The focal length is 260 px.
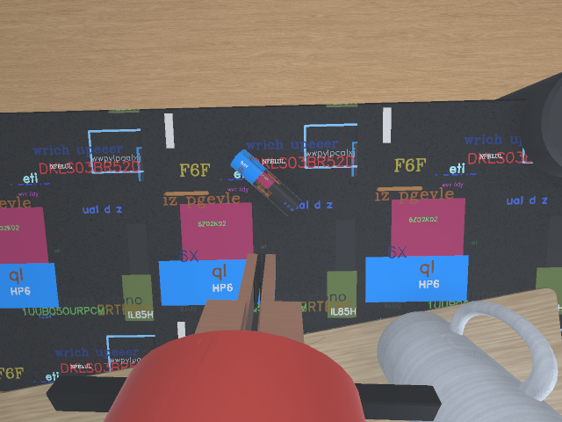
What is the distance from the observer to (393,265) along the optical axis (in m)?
0.234

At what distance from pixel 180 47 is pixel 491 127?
916 mm

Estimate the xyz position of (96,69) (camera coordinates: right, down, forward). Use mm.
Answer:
(-606, -462, 843)

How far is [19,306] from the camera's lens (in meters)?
0.241

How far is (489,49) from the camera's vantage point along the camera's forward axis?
82.3 centimetres

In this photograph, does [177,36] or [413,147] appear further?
[177,36]

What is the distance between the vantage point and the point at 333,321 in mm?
239

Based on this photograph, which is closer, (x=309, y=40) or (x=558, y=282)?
(x=558, y=282)

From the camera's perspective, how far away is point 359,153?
0.738ft

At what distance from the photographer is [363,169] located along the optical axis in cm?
22.6

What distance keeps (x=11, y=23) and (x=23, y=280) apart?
1096 millimetres

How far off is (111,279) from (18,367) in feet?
0.424

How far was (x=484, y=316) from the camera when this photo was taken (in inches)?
9.27

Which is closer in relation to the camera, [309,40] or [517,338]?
[517,338]

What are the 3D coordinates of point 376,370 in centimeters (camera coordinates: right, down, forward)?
(8.9, 15.0, 24.2)

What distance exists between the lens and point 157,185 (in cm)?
22.9

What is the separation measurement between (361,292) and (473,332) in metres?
0.110
